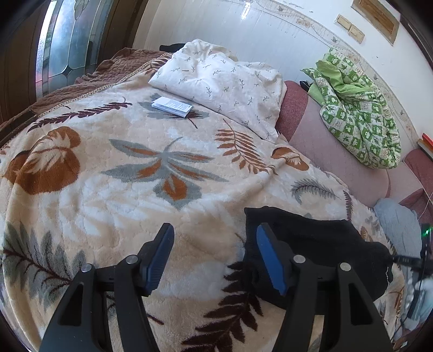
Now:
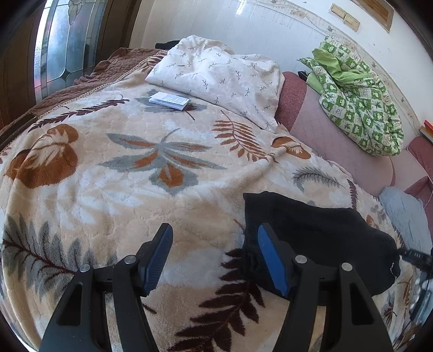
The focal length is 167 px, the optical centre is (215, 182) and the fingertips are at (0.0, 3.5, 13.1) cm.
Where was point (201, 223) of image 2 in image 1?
[205, 238]
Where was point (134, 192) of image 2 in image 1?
[139, 204]
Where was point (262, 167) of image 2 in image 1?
[262, 180]
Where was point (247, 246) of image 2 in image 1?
[247, 259]
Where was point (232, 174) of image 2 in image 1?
[235, 187]
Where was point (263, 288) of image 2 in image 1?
[262, 299]
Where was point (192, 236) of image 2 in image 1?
[197, 251]
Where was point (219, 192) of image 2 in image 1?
[222, 206]
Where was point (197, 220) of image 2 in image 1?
[202, 234]
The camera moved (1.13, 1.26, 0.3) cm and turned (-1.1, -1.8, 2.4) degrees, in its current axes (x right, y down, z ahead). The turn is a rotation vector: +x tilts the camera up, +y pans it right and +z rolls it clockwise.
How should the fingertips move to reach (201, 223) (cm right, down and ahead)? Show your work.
In image 1: (205, 238)
Lens distortion: small
With the camera's turn undone = (205, 238) rotated by (1.1, 1.8, -2.4) degrees = (213, 235)
Shift in x = 213 - 201 = 12 px
Pixels from centre = 213 - 215 = -2 px
Depth = (focal length × move right - pixels from centre × move ahead) / shift = (167 × 1.13 - (-2) × 0.3) / 12 = (188.71 - (-0.6)) / 12 = 189.31 / 12 = 15.8 cm
Right of the camera = (x - centre x) × depth / focal length = (201 - 215) × 15.8 / 167 = -1.3 cm
Down from the camera = (y - centre y) × depth / focal length = (223 - 182) × 15.8 / 167 = 3.9 cm
Offset = (right, down, depth) - fingertips = (-1.3, 3.9, 15.8) - (0.0, 3.5, 13.1) = (-1.3, 0.4, 2.7) cm
Is that point where the fingertips would close? no
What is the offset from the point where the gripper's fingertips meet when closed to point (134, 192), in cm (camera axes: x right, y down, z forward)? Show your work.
In image 1: (139, 204)
Lens distortion: too large to triangulate
Depth by eye ≈ 15.3 cm
Right of the camera ≈ -8.1 cm
Down from the camera ≈ 1.0 cm
Offset = (right, down, depth) - fingertips = (-8.1, 1.0, 15.3) - (0.0, 3.5, 13.1) = (-8.1, -2.5, 2.2) cm
Is that point where the fingertips would close? no
